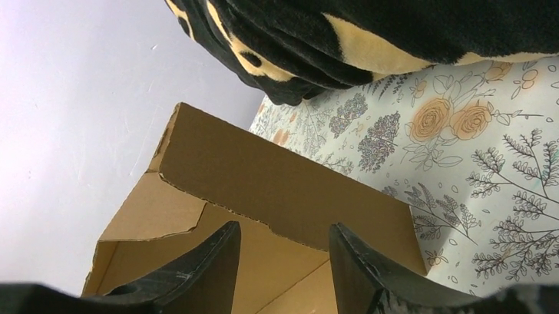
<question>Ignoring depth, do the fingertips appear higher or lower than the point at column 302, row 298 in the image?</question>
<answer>higher</answer>
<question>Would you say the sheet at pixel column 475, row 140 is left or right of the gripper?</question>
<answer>right</answer>
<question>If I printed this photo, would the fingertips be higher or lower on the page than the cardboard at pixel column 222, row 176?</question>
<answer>lower</answer>
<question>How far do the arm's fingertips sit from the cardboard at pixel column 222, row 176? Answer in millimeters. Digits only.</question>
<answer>42</answer>
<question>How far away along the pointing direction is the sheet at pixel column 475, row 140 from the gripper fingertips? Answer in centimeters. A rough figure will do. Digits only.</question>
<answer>9</answer>
